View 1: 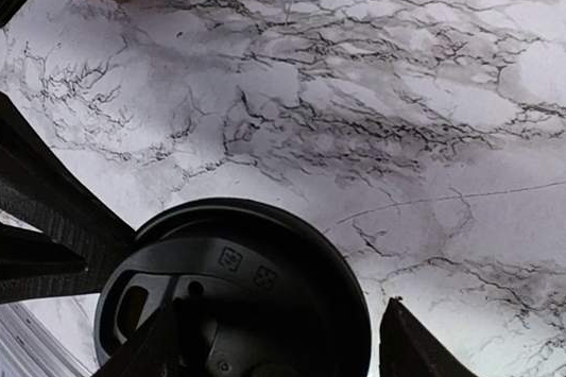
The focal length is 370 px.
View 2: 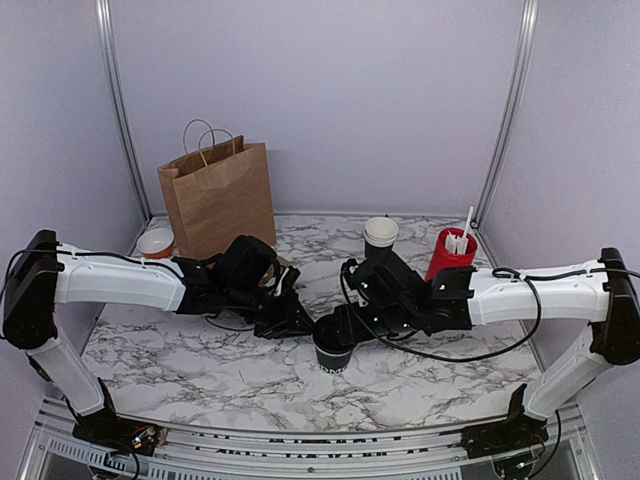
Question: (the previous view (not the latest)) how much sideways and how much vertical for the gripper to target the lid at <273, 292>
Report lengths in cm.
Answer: I'd say 0.1 cm to the left and 1.8 cm up.

